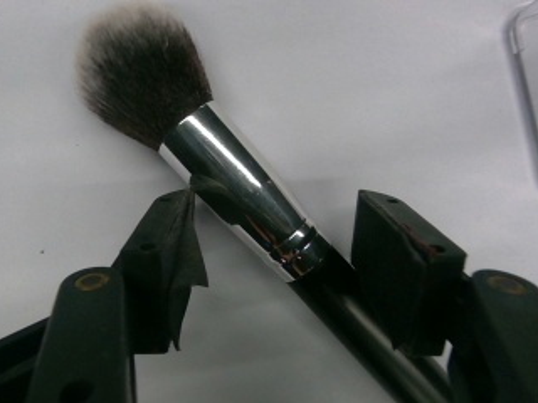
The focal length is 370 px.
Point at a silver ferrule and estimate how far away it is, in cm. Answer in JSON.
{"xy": [205, 150], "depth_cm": 9.3}
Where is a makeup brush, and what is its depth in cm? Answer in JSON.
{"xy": [145, 89], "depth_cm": 8.9}
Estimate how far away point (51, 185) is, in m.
0.11
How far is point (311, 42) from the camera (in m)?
0.11
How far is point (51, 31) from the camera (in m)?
0.11
